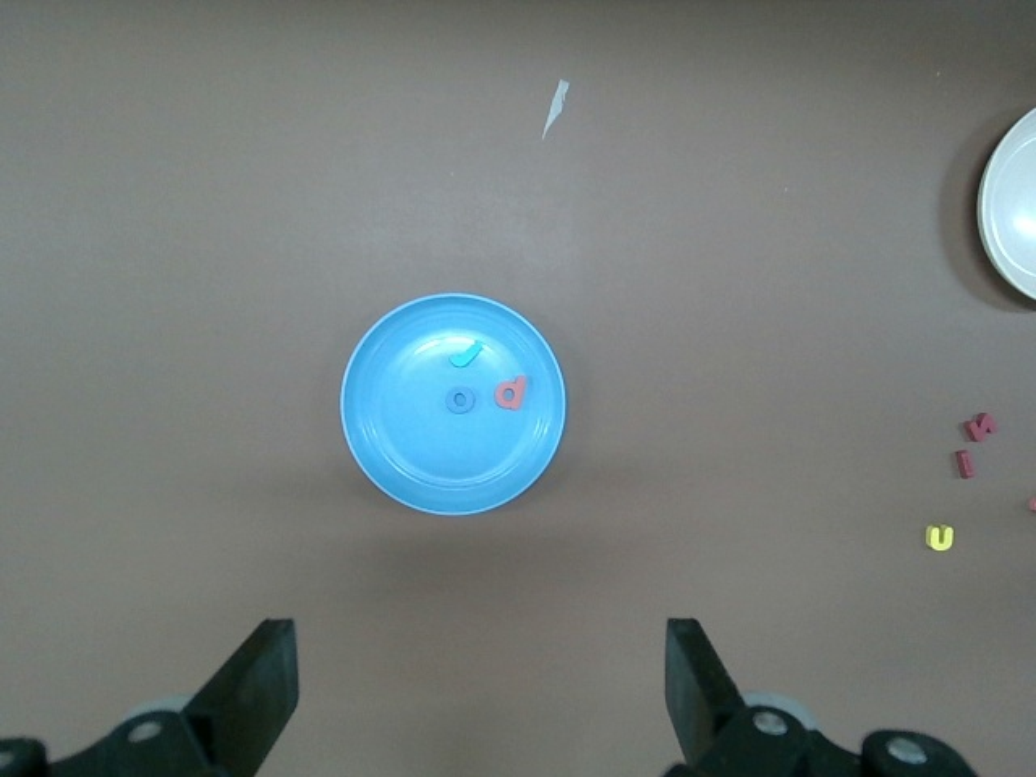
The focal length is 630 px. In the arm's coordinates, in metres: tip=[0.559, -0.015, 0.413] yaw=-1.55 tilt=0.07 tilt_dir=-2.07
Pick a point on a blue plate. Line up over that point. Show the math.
Blue plate: at (455, 384)
Going straight down, the gripper lands at: (483, 408)
Error right in the image: about -0.025 m
Error up in the image: about 0.022 m
Image right, in the arm's axes = (cos(yaw), sin(yaw)) = (cos(-1.55), sin(-1.55)) = (0.021, -1.000)
Image up, in the arm's axes = (-sin(yaw), cos(yaw)) = (1.000, 0.021)
Move = error right * image right + error up * image up = -0.025 * (0.021, -1.000) + 0.022 * (1.000, 0.021) = (0.021, 0.025) m
Goal = tip + move = (0.559, -0.015) + (0.021, 0.025) = (0.580, 0.010) m
Distance to move = sqrt(0.021^2 + 0.025^2) = 0.033 m
Already lined up (within 0.02 m)? 0.033 >= 0.02, so no
